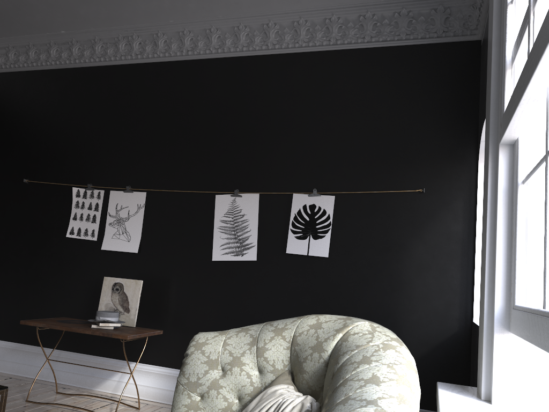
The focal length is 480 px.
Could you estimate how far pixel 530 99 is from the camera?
1.42m

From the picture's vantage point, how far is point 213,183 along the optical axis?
4.81 m

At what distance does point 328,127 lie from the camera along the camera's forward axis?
4515mm

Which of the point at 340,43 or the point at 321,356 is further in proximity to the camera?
the point at 340,43

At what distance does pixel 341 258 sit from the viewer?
14.1ft

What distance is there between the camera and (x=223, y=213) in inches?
186

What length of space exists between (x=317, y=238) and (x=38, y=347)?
3294 millimetres

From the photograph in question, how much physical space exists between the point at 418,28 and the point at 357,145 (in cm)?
118

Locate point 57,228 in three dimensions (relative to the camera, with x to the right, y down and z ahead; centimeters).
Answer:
(-243, 15, 532)

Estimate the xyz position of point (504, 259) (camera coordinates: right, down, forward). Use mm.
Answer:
(874, 169, 1809)

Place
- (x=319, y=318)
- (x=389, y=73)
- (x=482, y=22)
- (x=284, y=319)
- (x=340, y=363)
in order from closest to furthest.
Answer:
(x=340, y=363), (x=319, y=318), (x=284, y=319), (x=482, y=22), (x=389, y=73)

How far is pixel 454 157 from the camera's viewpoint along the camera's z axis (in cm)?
412

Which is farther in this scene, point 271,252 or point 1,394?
point 271,252

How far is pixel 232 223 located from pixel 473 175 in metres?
2.23

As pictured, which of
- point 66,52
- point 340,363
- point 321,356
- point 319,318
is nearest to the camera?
point 340,363

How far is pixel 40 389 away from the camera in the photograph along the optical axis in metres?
4.69

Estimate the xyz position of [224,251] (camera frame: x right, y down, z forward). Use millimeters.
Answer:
(-486, 356, 4656)

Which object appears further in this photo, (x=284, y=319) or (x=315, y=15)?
(x=315, y=15)

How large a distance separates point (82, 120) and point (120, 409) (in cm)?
316

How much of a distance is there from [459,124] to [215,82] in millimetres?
2442

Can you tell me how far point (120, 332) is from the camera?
408 cm

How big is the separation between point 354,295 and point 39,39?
474cm

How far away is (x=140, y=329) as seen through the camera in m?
4.38
